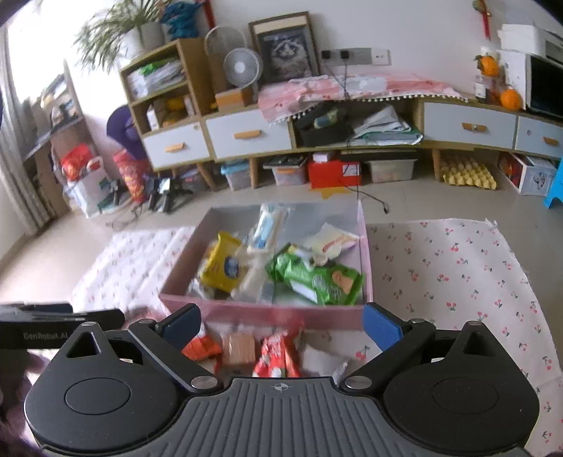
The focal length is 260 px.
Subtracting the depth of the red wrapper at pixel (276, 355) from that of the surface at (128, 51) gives 64.4cm.
